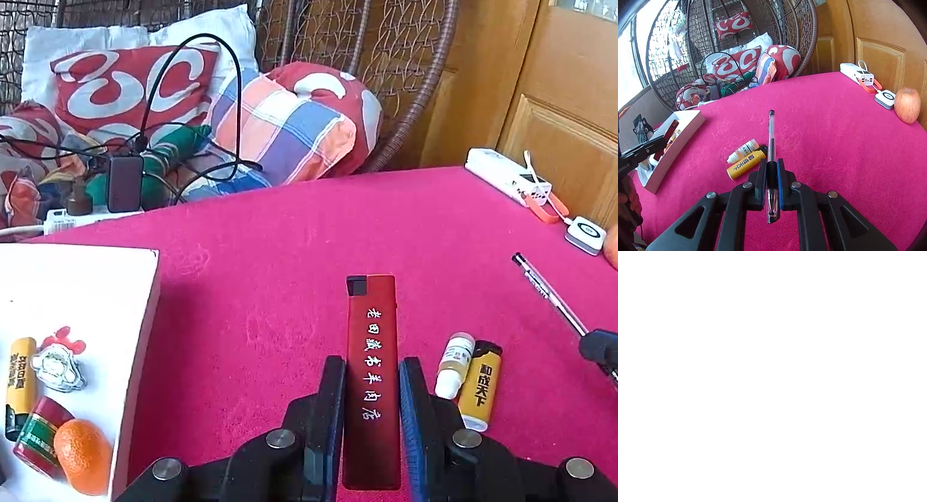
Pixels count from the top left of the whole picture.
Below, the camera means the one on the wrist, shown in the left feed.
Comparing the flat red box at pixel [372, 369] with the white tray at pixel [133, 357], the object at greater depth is the white tray.
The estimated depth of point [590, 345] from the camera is 18.3 cm.
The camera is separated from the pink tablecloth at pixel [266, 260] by 33.7 cm.
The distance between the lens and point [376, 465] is 9.5 cm.
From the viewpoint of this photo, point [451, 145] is 69.3 cm away.
